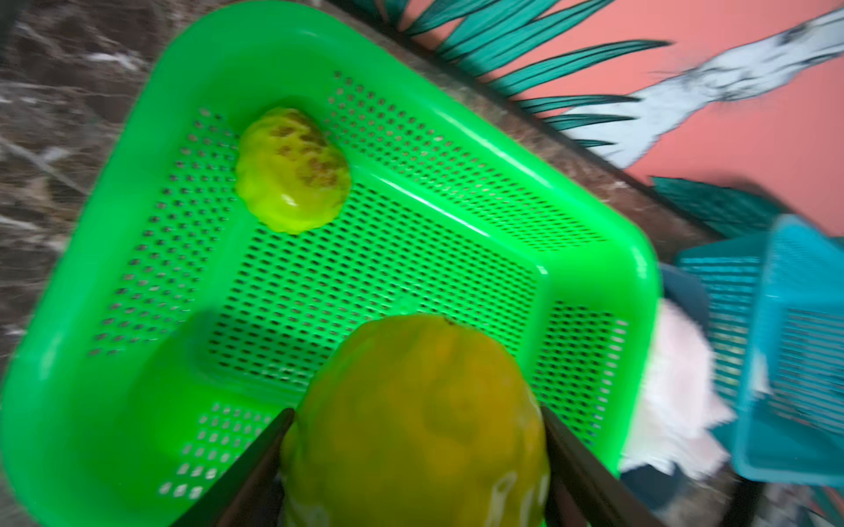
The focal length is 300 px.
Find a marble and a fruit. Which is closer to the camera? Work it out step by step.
Marble: at (80, 52), depth ≈ 19.8 cm
Fruit: at (294, 182), depth ≈ 17.4 cm
Depths: 17.4 < 19.8
Closer to the camera: fruit
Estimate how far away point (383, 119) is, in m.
0.198
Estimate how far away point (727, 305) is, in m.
0.325
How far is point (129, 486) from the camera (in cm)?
14.3
